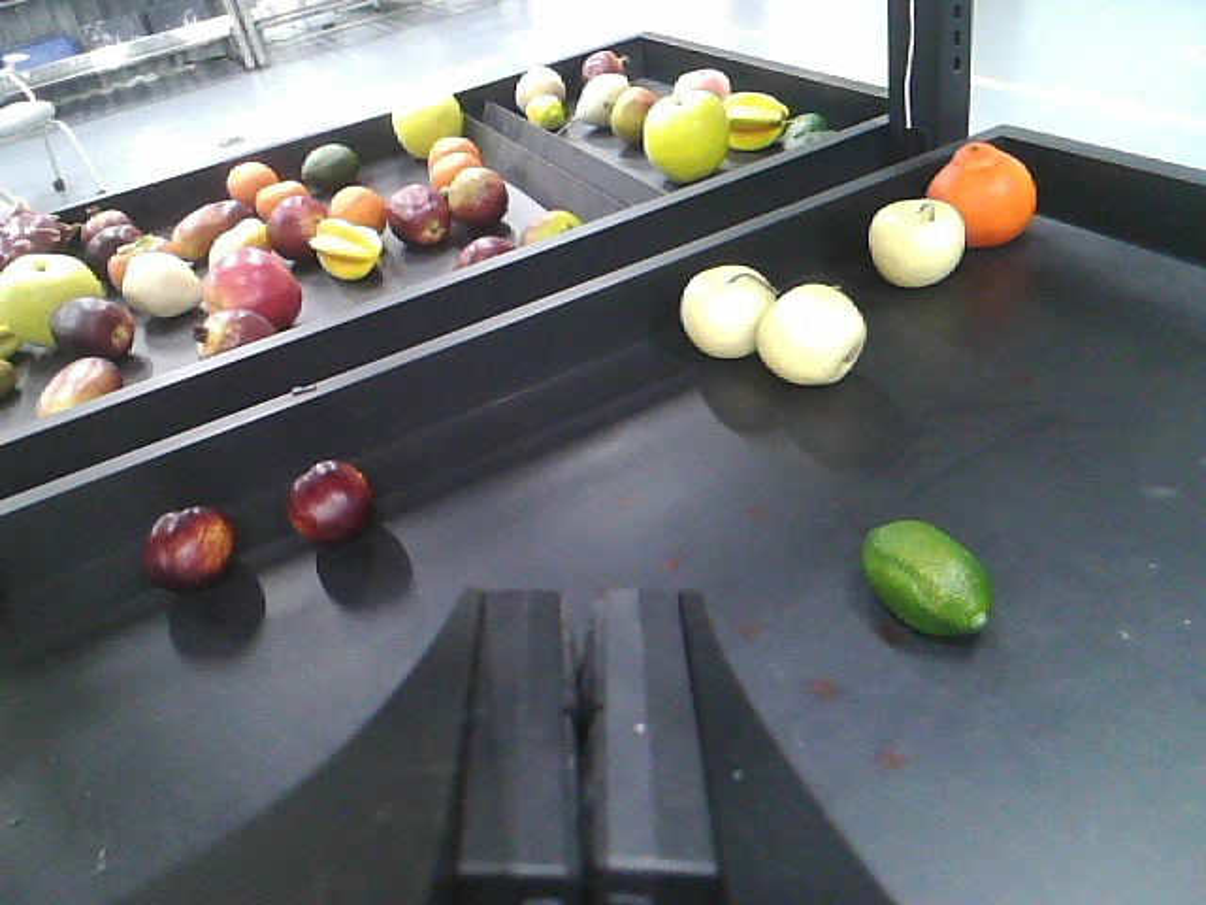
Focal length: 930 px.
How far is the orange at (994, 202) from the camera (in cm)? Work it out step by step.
Real size ≈ 9.8 cm
Endpoints: (949, 158), (1023, 231)
Apparent size = √((1023 - 949)² + (231 - 158)²) = 104 px
Distance from the camera = focal length · real size / apparent size = 930 · 9.8 / 104 = 87.6 cm
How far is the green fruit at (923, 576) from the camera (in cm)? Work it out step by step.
Real size ≈ 8.0 cm
Endpoints: (868, 533), (984, 624)
Apparent size = √((984 - 868)² + (624 - 533)²) = 147 px
Distance from the camera = focal length · real size / apparent size = 930 · 8.0 / 147 = 50.6 cm
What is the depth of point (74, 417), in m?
0.825
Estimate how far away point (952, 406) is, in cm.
71.9
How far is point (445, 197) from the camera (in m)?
1.210
